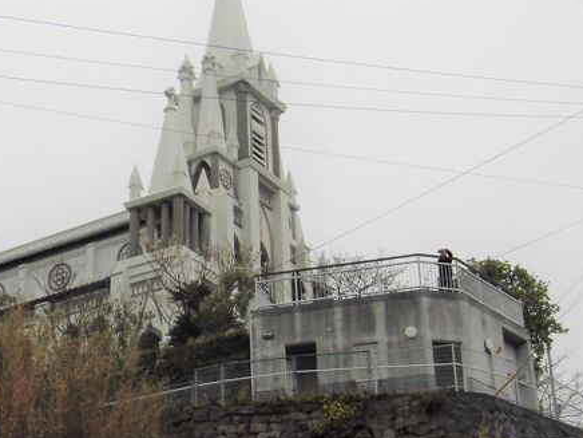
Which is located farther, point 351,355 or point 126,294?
point 126,294

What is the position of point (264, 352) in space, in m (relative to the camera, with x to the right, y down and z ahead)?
(-0.78, 3.80, 30.28)

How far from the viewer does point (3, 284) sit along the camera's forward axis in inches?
2645

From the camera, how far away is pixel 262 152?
6826 centimetres

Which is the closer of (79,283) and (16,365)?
(16,365)

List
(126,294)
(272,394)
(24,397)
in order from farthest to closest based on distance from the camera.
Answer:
(126,294) > (272,394) > (24,397)

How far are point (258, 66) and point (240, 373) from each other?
43557 mm

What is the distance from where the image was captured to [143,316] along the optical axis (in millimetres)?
43907

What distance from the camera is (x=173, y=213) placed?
57181 mm

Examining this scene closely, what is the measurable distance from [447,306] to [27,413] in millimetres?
11831

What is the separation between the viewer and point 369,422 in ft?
88.9

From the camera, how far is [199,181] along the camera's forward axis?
60561mm

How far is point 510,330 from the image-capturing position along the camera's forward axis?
3298 centimetres

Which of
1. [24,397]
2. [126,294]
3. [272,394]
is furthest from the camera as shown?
[126,294]

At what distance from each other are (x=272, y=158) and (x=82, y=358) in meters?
42.7

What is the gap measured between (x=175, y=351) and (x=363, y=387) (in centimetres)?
922

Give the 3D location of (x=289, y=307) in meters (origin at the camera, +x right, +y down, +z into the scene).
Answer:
(-0.06, 2.53, 30.51)

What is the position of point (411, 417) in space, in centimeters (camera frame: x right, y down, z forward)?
(301, 498, 2699)

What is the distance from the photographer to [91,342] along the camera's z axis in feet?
91.7

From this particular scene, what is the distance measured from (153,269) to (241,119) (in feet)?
55.4

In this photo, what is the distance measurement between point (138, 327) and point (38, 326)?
10.0 metres

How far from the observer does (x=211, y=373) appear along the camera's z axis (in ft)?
96.5
